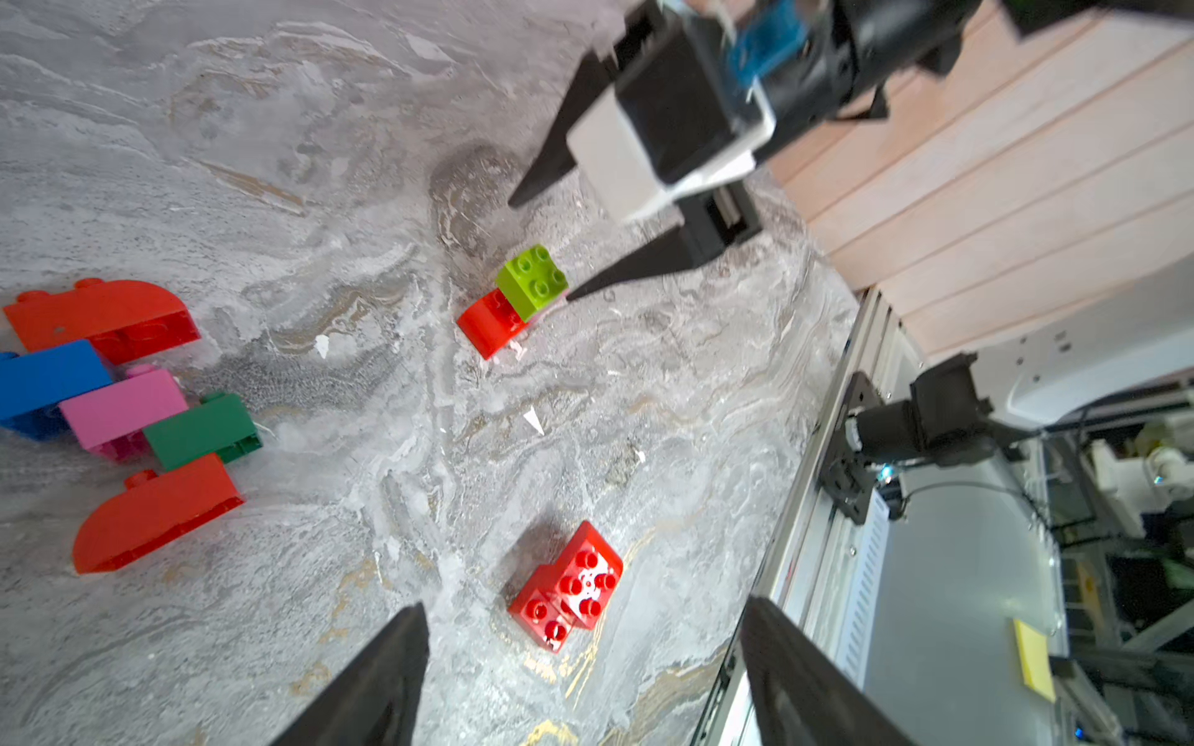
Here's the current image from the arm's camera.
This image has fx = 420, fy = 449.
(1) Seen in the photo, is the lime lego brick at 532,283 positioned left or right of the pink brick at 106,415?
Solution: Right
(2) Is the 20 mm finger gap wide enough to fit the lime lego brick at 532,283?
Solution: No
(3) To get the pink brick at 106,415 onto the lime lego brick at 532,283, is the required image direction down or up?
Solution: Up
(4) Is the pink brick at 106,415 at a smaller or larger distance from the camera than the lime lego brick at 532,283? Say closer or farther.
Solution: Closer
